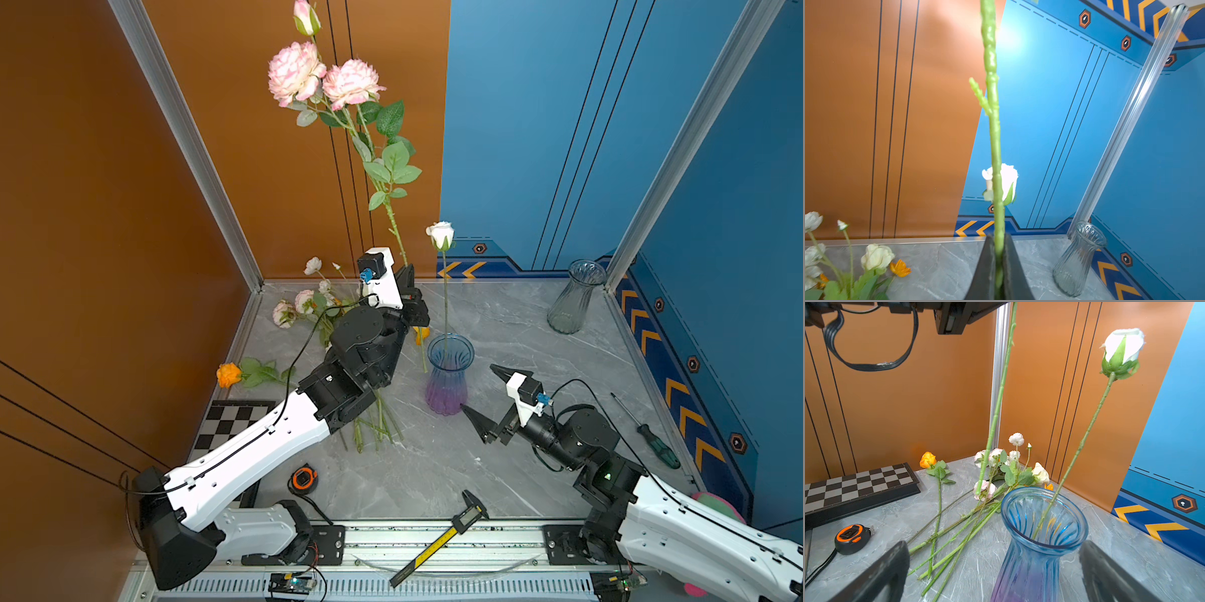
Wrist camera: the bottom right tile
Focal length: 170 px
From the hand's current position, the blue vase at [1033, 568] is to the right.
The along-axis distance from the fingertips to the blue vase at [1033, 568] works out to 5.6 centimetres.
